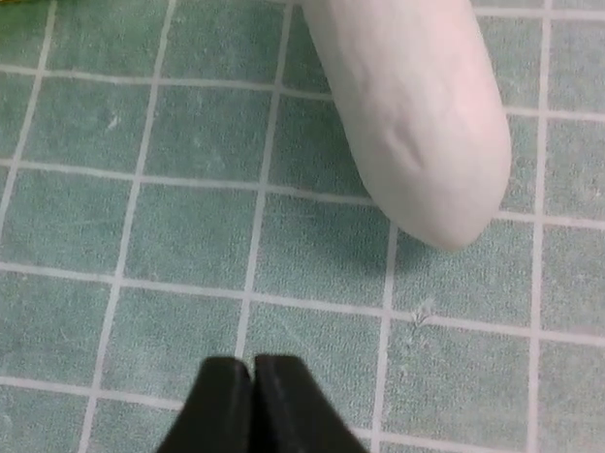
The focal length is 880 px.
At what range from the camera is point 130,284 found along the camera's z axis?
31.0 centimetres

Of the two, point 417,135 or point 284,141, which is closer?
point 417,135

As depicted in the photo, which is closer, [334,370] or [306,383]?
[306,383]

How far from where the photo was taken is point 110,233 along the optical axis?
31.6cm

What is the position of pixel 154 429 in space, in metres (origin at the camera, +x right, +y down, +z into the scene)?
(-0.050, 0.068, 0.295)

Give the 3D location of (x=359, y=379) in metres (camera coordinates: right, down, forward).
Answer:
(0.019, 0.051, 0.298)

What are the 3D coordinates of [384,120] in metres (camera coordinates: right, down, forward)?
(0.025, -0.033, 0.275)

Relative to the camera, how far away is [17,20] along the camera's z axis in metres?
0.344

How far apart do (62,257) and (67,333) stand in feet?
0.091

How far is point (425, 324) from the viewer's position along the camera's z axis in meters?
0.303

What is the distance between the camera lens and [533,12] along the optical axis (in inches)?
13.18

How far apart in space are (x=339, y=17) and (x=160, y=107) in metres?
0.083

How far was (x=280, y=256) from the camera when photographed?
31.1cm

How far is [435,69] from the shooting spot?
27.5 centimetres

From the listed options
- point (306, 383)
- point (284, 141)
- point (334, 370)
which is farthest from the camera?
point (284, 141)

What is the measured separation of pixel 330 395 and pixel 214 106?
0.114 m

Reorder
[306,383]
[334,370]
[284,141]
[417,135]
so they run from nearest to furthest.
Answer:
[306,383]
[417,135]
[334,370]
[284,141]

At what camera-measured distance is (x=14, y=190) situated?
0.322 m

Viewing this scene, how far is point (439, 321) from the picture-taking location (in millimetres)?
302

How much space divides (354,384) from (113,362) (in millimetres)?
82

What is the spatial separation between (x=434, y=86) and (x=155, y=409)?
141 millimetres

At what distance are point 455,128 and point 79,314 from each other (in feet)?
0.472

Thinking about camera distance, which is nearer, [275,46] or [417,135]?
[417,135]
